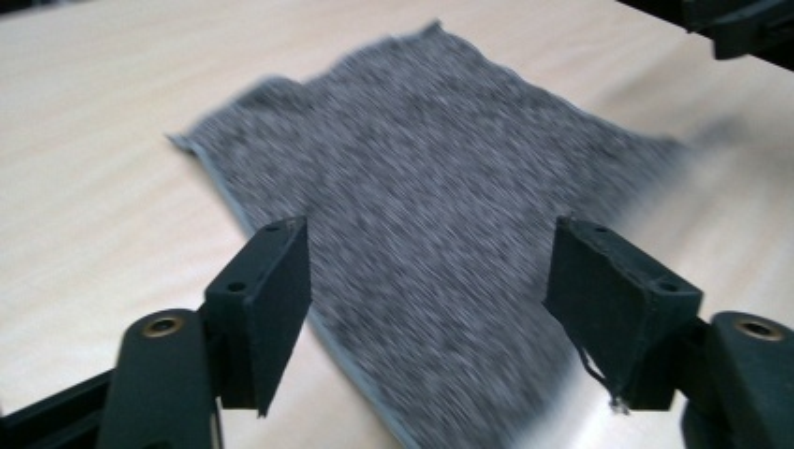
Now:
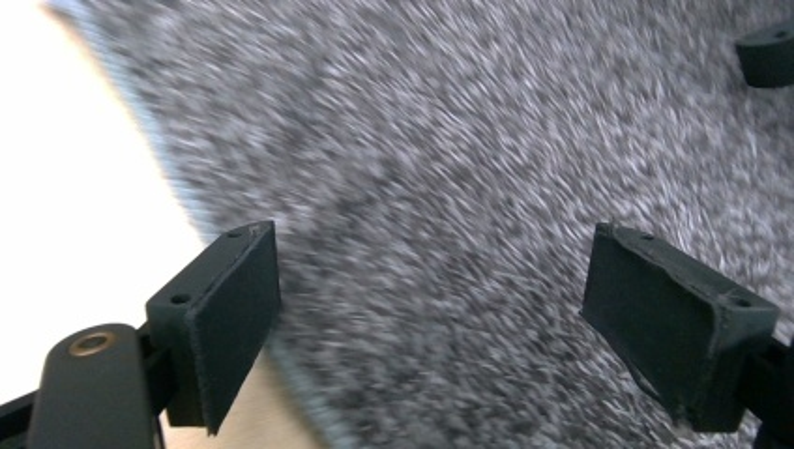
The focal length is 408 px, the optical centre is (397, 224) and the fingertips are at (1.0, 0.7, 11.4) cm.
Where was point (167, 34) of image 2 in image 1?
[241, 158]
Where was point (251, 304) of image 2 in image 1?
[291, 295]
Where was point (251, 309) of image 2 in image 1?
[291, 300]
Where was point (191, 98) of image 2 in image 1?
[256, 192]
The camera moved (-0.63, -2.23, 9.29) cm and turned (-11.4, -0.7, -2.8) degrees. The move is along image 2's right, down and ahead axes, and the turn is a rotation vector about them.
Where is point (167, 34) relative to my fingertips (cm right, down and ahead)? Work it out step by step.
Same point in image 1: (241, 158)
Lens distortion: small
Without the rotation = (241, 158) rotated by (11.4, 0.7, 2.8) degrees = (244, 63)
Shift in x = 244 - 167 = 77 px
Pixels from centre = 244 - 397 = -153 px
Depth = (focal length * move right - pixels from centre * move ahead) / shift = (408 * (-0.63) - (-153) * 9.29) / 77 = (-257.04 - (-1421.37)) / 77 = 1164.33 / 77 = 15.1 cm
Right of the camera = (x - centre x) * depth / focal length = (167 - 397) * 15.1 / 408 = -8.5 cm
Down from the camera = (y - centre y) * depth / focal length = (34 - 224) * 15.1 / 408 = -7.0 cm
Offset = (right, down, depth) - fingertips = (-8.5, -7.0, 15.1) - (1.0, 0.7, 11.4) = (-9.5, -7.7, 3.7) cm
Between the fingers? no
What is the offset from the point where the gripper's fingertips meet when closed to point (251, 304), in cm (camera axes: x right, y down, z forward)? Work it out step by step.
Same point in image 1: (291, 295)
Lens distortion: small
Without the rotation = (291, 295) rotated by (11.4, 0.7, 2.8) degrees = (296, 208)
Shift in y = 208 - 304 = -96 px
Pixels from centre = 208 - 224 = -16 px
Depth = (focal length * move down - pixels from centre * move ahead) / shift = (408 * (-2.23) - (-16) * 9.29) / (-96) = (-909.84 - (-148.64)) / (-96) = -761.2 / (-96) = 7.9 cm
Right of the camera = (x - centre x) * depth / focal length = (251 - 397) * 7.9 / 408 = -2.8 cm
Down from the camera = (y - centre y) * depth / focal length = (304 - 224) * 7.9 / 408 = 1.5 cm
Offset = (right, down, depth) - fingertips = (-2.8, 1.5, 7.9) - (1.0, 0.7, 11.4) = (-3.8, 0.8, -3.5) cm
Between the fingers? maybe
